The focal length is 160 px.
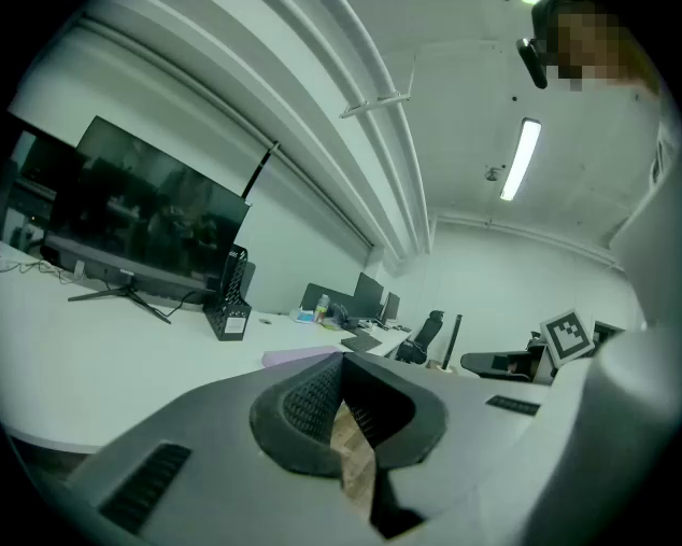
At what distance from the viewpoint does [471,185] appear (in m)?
1.981

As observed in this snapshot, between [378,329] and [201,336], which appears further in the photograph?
[378,329]

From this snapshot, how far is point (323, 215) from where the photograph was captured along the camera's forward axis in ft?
4.654

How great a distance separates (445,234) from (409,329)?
1897mm

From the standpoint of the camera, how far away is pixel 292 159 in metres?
1.008

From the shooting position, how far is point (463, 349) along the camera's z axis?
2.055 metres

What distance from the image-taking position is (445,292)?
8.084 feet

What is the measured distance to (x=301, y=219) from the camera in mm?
1237

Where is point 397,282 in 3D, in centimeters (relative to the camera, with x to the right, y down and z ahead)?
(105.7, 18.2, 294.0)

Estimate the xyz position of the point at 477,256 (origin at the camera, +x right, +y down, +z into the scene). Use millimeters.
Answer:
(2368, -281, 2332)

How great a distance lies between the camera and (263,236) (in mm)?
1011

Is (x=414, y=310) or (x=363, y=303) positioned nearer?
(x=363, y=303)

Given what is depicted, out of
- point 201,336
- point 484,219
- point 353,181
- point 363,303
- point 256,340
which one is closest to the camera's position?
point 201,336

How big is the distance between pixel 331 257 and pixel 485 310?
254.5cm

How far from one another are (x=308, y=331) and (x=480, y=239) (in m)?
3.214

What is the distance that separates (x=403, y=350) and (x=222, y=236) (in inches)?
90.32

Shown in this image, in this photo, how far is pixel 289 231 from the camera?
1175mm

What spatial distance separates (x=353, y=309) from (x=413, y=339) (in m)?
2.022

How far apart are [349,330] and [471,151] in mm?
2612

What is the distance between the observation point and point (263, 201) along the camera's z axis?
3.107 feet

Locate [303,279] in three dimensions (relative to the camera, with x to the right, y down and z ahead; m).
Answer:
(-0.326, 0.057, 1.404)

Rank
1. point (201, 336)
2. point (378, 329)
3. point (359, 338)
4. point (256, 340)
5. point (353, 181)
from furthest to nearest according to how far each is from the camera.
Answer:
point (378, 329)
point (353, 181)
point (359, 338)
point (256, 340)
point (201, 336)
